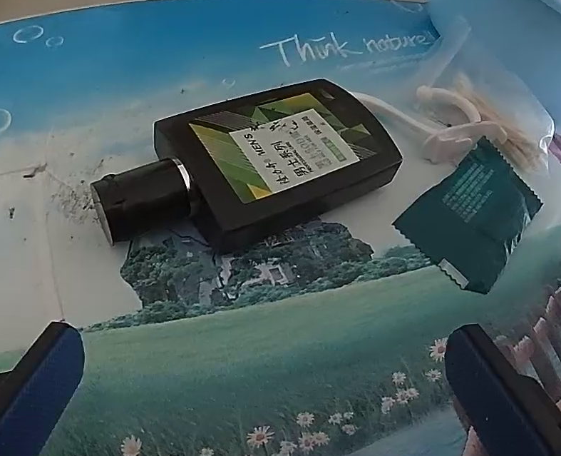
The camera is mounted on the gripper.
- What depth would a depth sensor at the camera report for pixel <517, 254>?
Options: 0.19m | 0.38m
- 0.19m
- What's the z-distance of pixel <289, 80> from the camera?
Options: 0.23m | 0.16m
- 0.23m
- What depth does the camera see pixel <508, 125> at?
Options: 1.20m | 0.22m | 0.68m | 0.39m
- 0.22m
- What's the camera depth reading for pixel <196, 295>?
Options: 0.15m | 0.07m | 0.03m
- 0.15m
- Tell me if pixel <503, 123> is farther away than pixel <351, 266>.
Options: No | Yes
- Yes
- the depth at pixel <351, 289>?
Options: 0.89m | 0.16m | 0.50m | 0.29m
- 0.16m
